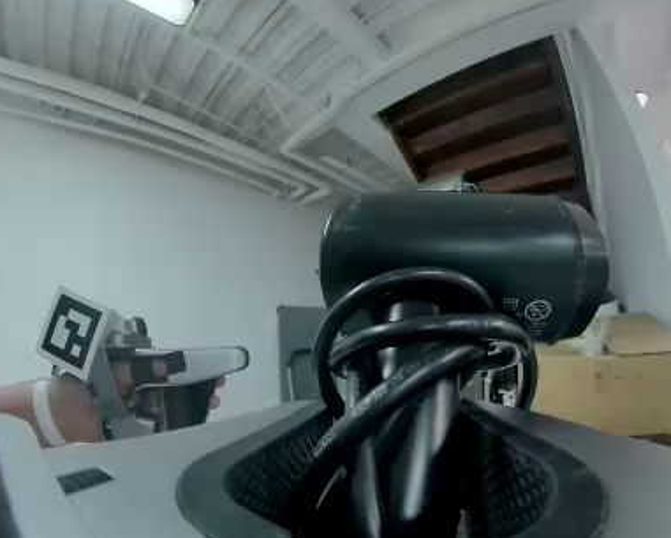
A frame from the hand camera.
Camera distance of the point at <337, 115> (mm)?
1719 millimetres

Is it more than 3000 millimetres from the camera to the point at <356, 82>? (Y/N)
N

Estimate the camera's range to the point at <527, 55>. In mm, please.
1083 millimetres

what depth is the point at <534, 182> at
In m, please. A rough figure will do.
1.58 metres

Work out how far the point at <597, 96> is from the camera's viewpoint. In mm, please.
823 millimetres

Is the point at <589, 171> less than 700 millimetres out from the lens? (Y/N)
N

